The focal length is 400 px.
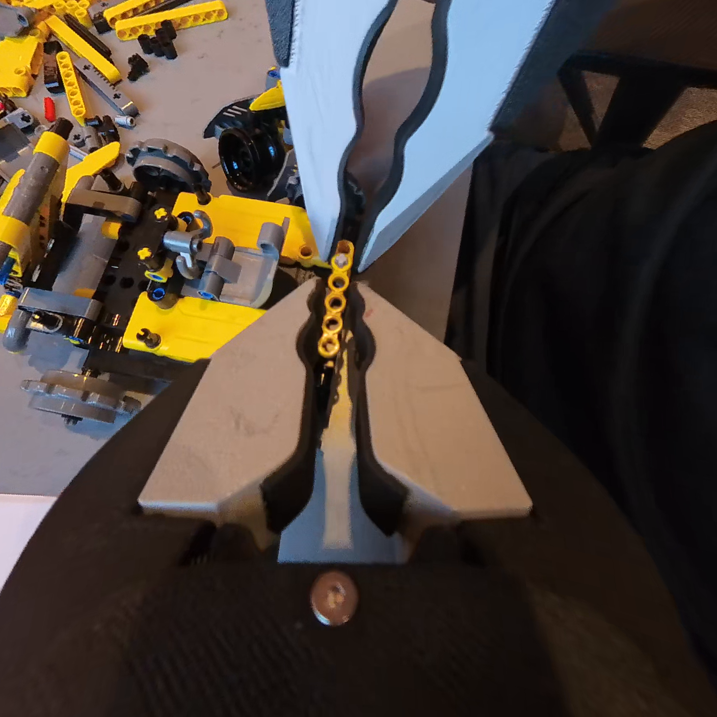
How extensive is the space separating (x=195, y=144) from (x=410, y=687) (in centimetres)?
25.2

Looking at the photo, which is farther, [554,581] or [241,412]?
[241,412]

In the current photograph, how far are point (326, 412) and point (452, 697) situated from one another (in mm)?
109

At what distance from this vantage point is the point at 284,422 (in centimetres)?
8.0

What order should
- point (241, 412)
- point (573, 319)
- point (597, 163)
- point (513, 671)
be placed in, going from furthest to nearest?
point (597, 163) > point (573, 319) > point (241, 412) > point (513, 671)

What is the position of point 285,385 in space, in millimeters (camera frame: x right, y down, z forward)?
(-17, 5, 88)

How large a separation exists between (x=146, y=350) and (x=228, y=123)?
121 mm

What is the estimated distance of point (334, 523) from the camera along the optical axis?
171 mm

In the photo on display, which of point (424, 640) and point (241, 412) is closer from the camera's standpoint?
point (424, 640)

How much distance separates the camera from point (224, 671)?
47 millimetres

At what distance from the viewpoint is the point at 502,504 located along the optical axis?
0.225 feet

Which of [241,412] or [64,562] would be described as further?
[241,412]

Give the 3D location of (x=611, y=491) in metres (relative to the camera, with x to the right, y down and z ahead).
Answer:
(0.112, 0.058, 0.189)

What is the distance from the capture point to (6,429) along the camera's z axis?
17.3 cm

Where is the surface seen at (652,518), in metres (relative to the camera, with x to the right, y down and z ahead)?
(0.121, 0.064, 0.178)

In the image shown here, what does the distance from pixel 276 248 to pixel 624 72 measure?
34.3 cm

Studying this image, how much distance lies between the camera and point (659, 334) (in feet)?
0.564

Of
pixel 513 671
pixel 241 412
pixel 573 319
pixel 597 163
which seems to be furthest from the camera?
pixel 597 163

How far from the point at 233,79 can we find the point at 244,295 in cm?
17.2

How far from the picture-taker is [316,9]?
9.4cm

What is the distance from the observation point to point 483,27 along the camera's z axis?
9.5 centimetres

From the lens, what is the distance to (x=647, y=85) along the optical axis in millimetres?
328

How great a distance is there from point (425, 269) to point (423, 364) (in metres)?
0.117
